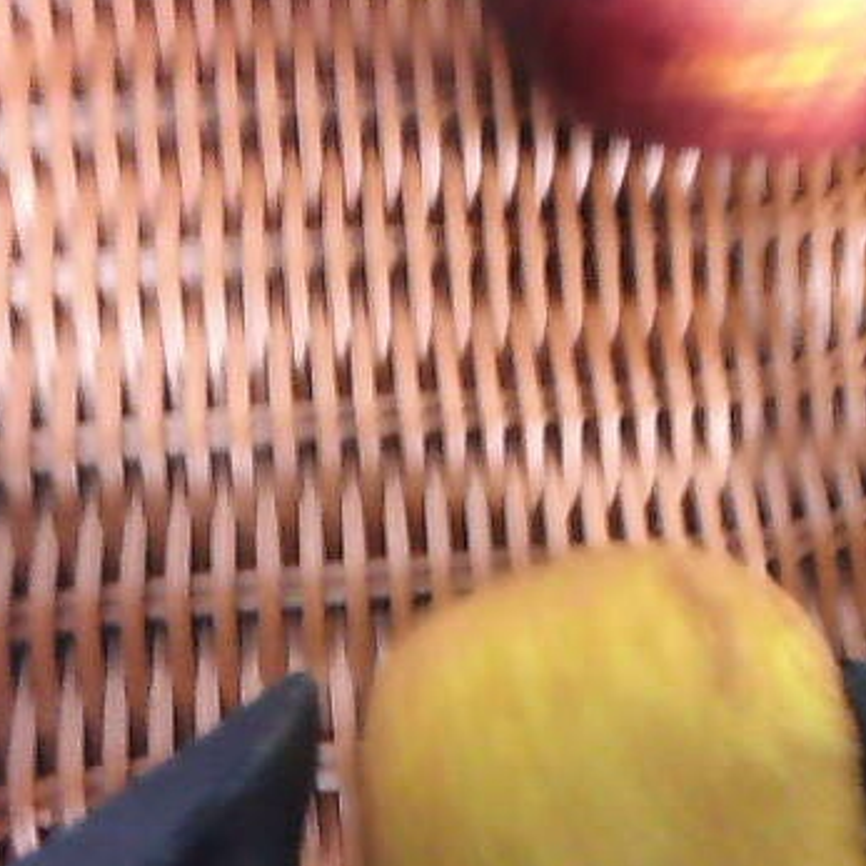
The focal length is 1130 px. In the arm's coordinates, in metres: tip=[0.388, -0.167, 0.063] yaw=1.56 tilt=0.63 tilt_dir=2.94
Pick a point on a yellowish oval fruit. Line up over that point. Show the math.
Yellowish oval fruit: at (617, 814)
Where the gripper would land: (591, 700)
Offset right in the picture ≈ -0.002 m
Offset up in the picture ≈ -0.011 m
Picture right, in the arm's axes = (cos(yaw), sin(yaw)) = (cos(1.56), sin(1.56)) = (0.011, 1.000)
Picture up, in the arm's axes = (-sin(yaw), cos(yaw)) = (-1.000, 0.011)
Move = offset right × picture right + offset up × picture up = -0.002 × (0.011, 1.000) + (-0.011) × (-1.000, 0.011) = (0.011, -0.002) m
Target = tip + move = (0.388, -0.167) + (0.011, -0.002) = (0.399, -0.169) m
Distance to move = √(0.011² + (-0.002)²) = 0.011 m
Lined up to begin with (within 0.02 m)? 0.011 < 0.02, so yes
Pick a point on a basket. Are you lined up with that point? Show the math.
Basket: at (218, 320)
Where the gripper would land: (591, 700)
Offset right in the picture ≈ -0.047 m
Offset up in the picture ≈ 0.050 m
Picture right, in the arm's axes = (cos(yaw), sin(yaw)) = (cos(1.56), sin(1.56)) = (0.011, 1.000)
Picture up, in the arm's axes = (-sin(yaw), cos(yaw)) = (-1.000, 0.011)
Move = offset right × picture right + offset up × picture up = -0.047 × (0.011, 1.000) + 0.050 × (-1.000, 0.011) = (-0.051, -0.046) m
Target = tip + move = (0.388, -0.167) + (-0.051, -0.046) = (0.337, -0.213) m
Distance to move = √((-0.051)² + (-0.046)²) = 0.069 m
Lined up (within 0.02 m)? 0.069 ≥ 0.02, so no
